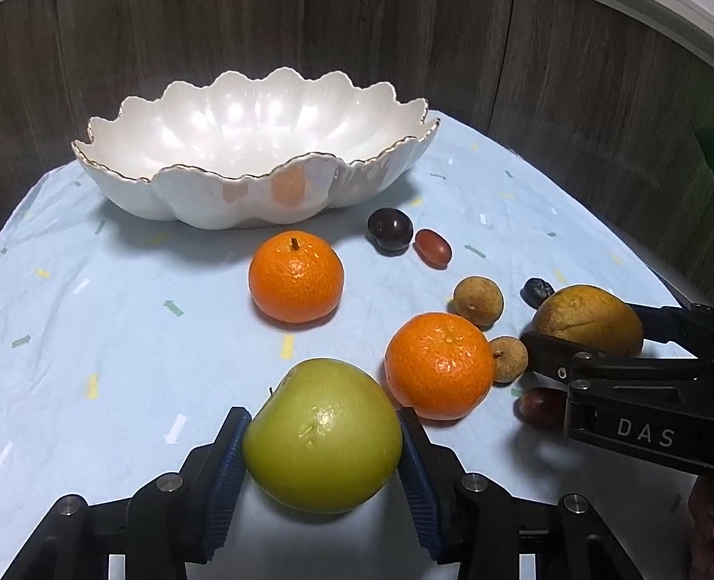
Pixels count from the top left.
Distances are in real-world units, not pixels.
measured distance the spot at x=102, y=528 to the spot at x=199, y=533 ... 2.5 cm
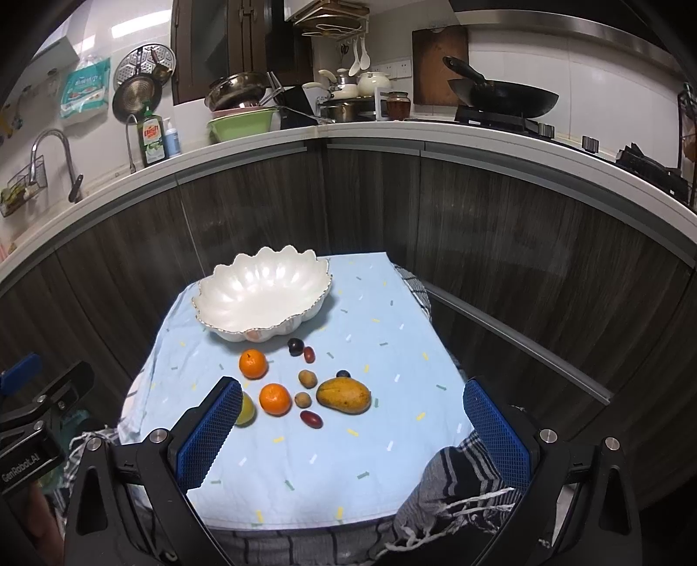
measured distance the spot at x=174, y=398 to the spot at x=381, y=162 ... 65.2 cm
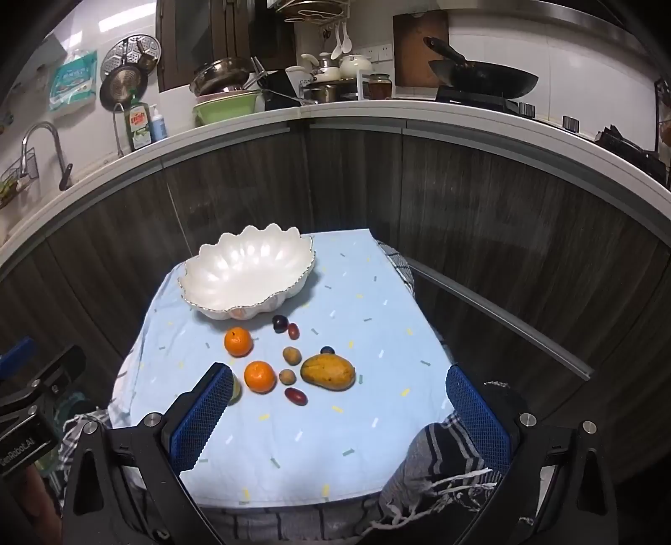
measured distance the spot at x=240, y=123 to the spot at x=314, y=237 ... 38.1 cm
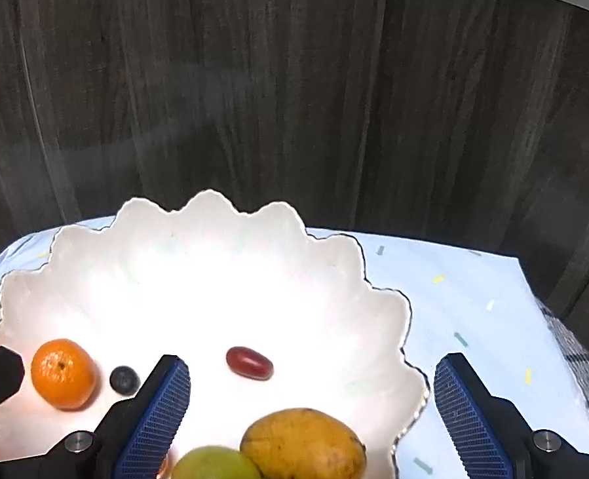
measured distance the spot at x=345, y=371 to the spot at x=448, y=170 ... 30.8 cm
